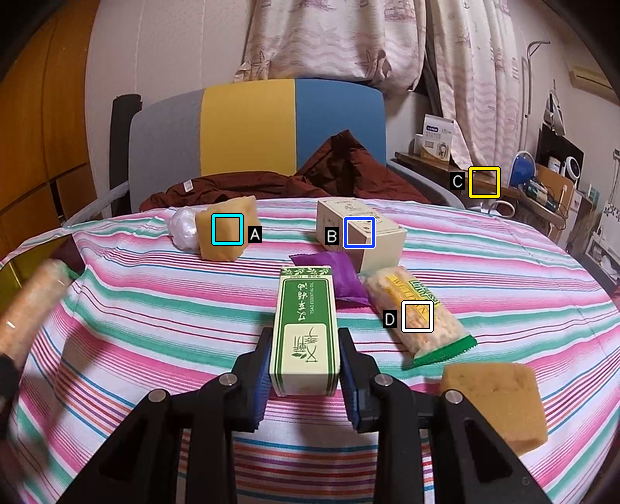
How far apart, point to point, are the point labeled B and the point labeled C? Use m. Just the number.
0.902
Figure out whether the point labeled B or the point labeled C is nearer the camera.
point labeled B
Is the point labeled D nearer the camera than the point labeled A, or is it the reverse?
point labeled D
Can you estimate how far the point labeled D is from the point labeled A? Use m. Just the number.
0.183
